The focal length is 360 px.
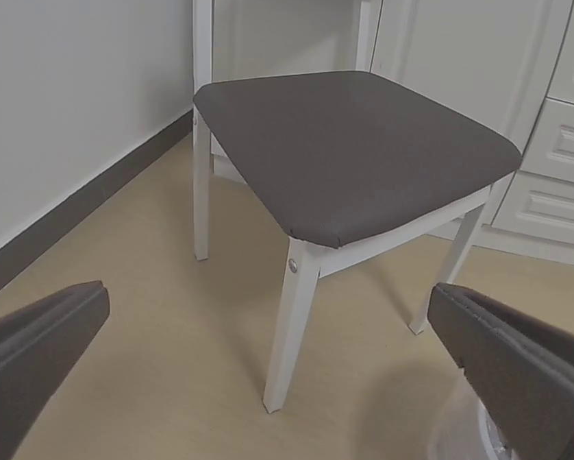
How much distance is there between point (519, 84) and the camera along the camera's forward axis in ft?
2.111

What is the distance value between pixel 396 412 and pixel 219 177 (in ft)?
2.539

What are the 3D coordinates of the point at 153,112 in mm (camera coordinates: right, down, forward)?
(-407, -340, 984)

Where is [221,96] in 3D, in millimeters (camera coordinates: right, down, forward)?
(-96, -191, 484)

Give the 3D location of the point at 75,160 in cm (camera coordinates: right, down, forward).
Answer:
(-50.4, -14.1, 75.3)

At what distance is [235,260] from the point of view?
839 millimetres

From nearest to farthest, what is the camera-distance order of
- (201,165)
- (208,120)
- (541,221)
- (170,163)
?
1. (208,120)
2. (201,165)
3. (541,221)
4. (170,163)

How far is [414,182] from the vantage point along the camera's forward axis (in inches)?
14.09

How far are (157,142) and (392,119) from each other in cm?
82.3

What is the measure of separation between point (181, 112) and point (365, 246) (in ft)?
3.166

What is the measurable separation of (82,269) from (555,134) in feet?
3.609

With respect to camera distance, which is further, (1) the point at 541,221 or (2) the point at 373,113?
(1) the point at 541,221

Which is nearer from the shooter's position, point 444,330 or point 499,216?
point 444,330

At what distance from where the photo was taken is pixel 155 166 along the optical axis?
106.5cm

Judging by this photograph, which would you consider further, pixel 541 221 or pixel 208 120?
pixel 541 221

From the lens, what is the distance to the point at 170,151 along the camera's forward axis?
1.142m

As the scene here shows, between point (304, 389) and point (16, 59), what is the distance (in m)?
0.793

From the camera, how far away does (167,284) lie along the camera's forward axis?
2.501 ft

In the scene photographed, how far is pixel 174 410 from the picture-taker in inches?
22.69

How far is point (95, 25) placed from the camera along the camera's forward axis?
636mm

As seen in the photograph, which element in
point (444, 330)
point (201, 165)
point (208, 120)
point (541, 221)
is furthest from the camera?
point (541, 221)

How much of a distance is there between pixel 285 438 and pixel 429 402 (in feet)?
0.861

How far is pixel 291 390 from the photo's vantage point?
636 millimetres
